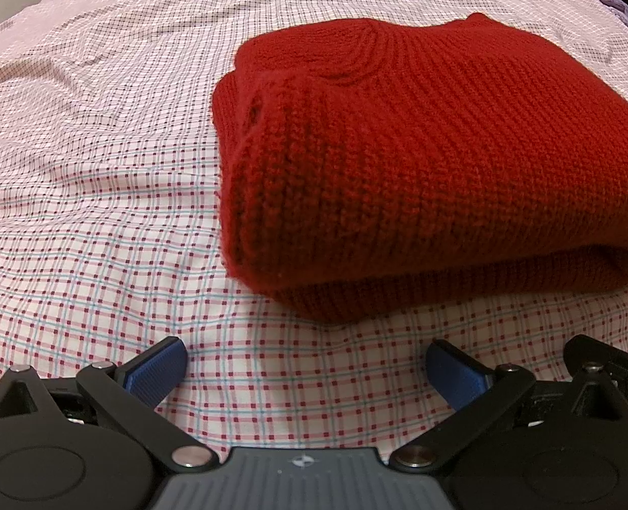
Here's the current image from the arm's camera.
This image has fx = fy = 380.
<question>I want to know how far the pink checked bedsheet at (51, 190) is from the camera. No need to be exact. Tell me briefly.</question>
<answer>Its depth is about 0.21 m.</answer>
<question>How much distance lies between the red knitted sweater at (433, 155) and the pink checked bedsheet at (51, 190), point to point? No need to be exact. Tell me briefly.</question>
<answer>Around 0.24 m.</answer>
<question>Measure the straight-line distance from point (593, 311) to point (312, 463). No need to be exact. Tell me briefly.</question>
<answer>They're about 0.17 m apart.</answer>
